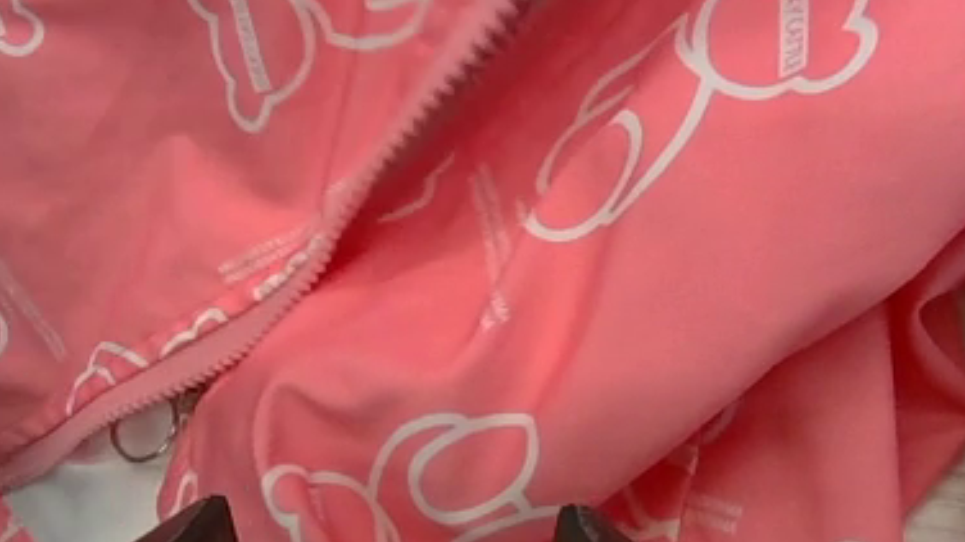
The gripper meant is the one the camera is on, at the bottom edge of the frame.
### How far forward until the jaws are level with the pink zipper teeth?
roughly 0.080 m

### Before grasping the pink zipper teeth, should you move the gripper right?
no

